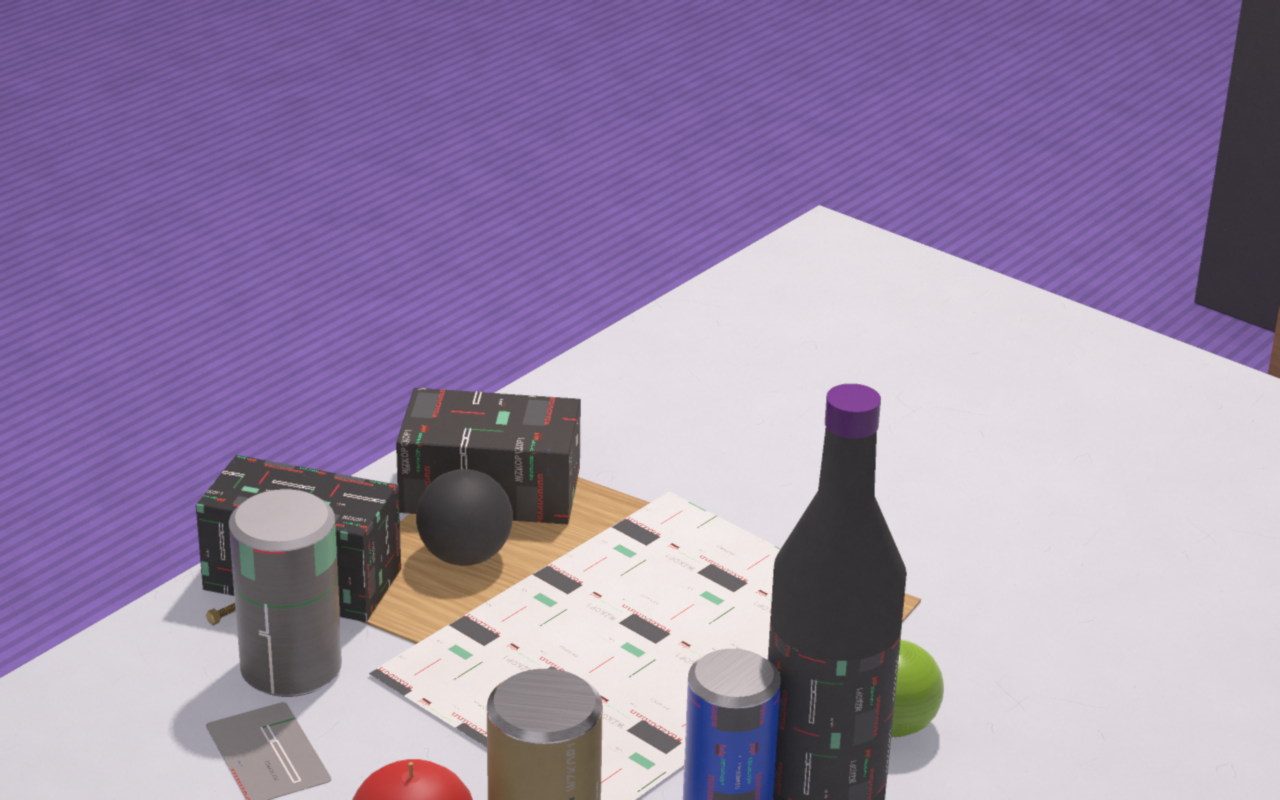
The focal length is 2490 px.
(1) what depth is the bolt near (219, 614) at
(in m) Reply in plain English.
Solution: 1.67 m from the camera.
(2) Which is closer to the camera if you compare the can near (286, 592) and the spot at pixel (587, 2)? Reply in plain English.
Solution: The closer one is the can near (286, 592).
(3) The spot at pixel (727, 607) and the spot at pixel (879, 606): which one is nearer to the camera? Reply in plain English.
Solution: Pretty sure it's the spot at pixel (879, 606).
(4) Q: distance between the ball near (464, 517) and the bolt near (219, 614)? (in m) Reply in plain English.
Solution: Approximately 0.18 m.
(5) Distance of the ball near (464, 517) from camera < 1 m?
Solution: no
(6) the camera and the box near (493, 447) more than 4 m apart?
Solution: no
(7) camera to the spot at pixel (571, 777) distance pls
(in m) Reply in plain English.
Solution: Estimated at 1.41 m.
